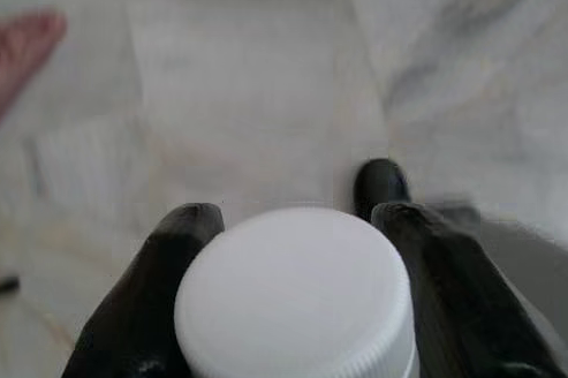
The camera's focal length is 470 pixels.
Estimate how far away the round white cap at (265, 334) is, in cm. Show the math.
True span: about 3.1 cm
Edges: (176, 334), (414, 334)
Span in the image = 414 - 176 = 238 px
Depth = focal length * true span / span in the image = 470 * 3.1 / 238 = 6.1 cm
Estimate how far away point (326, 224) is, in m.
0.072
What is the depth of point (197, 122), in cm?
66.4
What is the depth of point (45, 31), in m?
0.737
